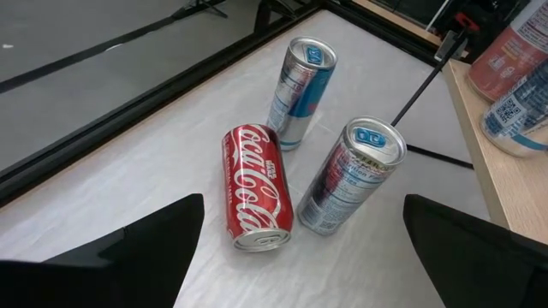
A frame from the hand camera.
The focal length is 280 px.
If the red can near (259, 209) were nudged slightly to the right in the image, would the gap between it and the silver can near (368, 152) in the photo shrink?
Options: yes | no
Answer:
yes
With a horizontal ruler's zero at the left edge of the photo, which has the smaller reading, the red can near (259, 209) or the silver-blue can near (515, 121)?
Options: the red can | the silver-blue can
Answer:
the red can
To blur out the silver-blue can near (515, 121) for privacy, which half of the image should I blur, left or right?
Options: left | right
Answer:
right
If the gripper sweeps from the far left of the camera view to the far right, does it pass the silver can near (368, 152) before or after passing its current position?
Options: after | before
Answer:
after
